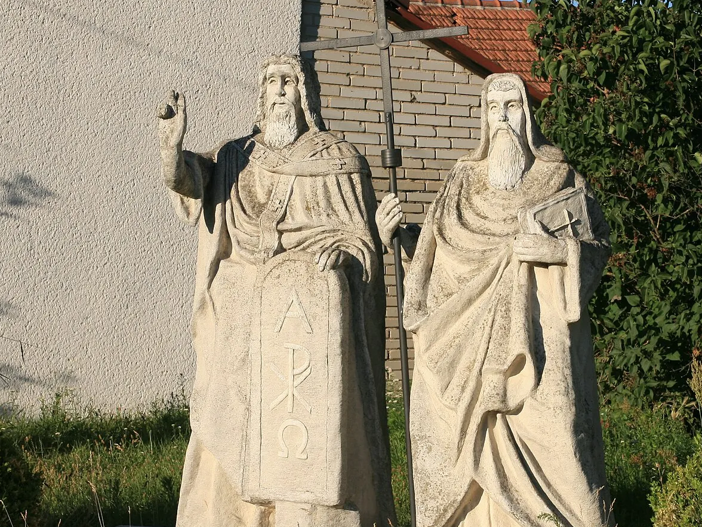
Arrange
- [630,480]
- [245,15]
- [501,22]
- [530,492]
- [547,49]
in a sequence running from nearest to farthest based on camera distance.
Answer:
[530,492] → [630,480] → [547,49] → [245,15] → [501,22]

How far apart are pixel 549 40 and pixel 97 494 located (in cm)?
444

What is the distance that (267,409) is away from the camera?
5.84 meters

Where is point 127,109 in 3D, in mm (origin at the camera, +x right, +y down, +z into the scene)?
(-1804, -1248, 10557)

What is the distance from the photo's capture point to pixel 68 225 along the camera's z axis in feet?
34.0

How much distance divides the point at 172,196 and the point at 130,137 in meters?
4.56

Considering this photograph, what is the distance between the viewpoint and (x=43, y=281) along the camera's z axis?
33.8 feet

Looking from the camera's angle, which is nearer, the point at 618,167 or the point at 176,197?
the point at 176,197

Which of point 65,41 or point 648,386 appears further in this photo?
point 65,41

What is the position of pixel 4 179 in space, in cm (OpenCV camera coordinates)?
(-269, -65, 1019)

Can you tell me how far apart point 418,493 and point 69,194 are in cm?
568

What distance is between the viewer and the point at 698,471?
458 cm

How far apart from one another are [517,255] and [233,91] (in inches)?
240

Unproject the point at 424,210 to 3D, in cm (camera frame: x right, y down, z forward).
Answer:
(65, -48, 1152)

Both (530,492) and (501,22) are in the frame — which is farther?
(501,22)

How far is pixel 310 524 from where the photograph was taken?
575 centimetres

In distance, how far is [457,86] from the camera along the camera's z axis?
38.3 ft

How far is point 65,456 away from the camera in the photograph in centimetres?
899

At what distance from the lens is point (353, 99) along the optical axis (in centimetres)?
1124

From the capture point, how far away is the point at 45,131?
33.8ft

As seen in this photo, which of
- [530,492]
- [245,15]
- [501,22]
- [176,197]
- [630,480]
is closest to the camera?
[530,492]

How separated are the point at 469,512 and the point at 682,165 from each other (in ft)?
11.6

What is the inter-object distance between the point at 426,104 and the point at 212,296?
18.8 ft
